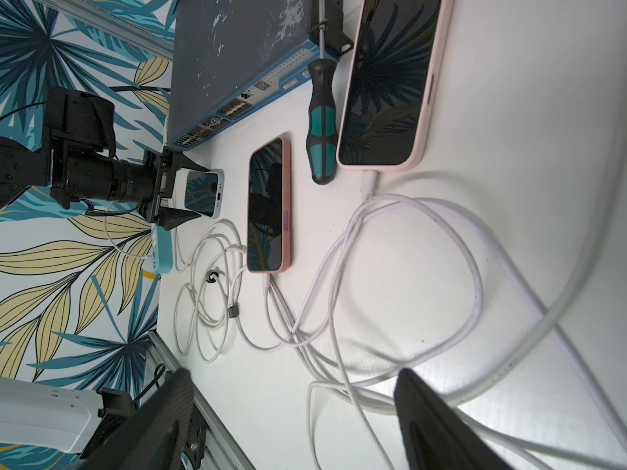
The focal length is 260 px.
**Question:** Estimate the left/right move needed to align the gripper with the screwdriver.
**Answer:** I'd say 1.0 inches right.

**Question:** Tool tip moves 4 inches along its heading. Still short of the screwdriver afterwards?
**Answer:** yep

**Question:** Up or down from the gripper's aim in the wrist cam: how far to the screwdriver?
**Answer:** A correction of 2.1 inches up.

